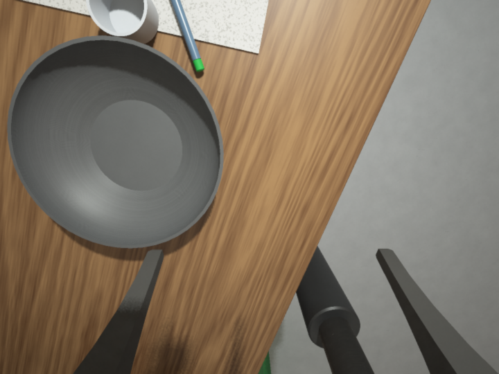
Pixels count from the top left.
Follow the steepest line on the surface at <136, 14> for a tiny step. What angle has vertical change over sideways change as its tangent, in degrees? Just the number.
0
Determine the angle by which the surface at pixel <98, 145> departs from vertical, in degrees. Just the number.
90
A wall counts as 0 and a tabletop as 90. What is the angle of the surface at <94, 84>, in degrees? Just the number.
58
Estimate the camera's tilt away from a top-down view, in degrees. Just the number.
16
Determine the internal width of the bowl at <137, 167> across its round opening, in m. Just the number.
0.24
